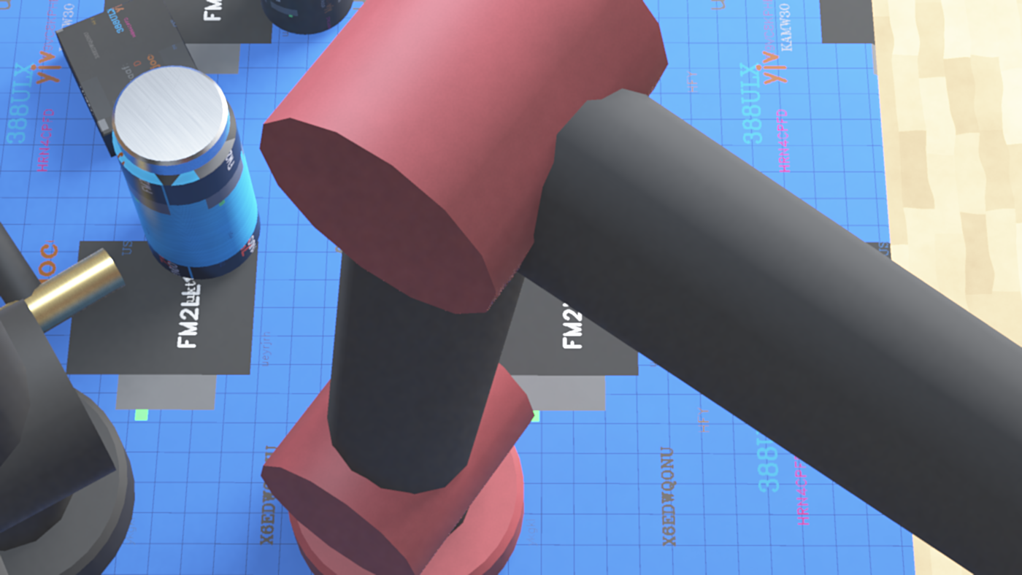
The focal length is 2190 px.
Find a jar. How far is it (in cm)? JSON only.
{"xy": [186, 171], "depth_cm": 124.2}
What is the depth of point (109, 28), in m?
1.410
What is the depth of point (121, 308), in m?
1.356
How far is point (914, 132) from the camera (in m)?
2.344
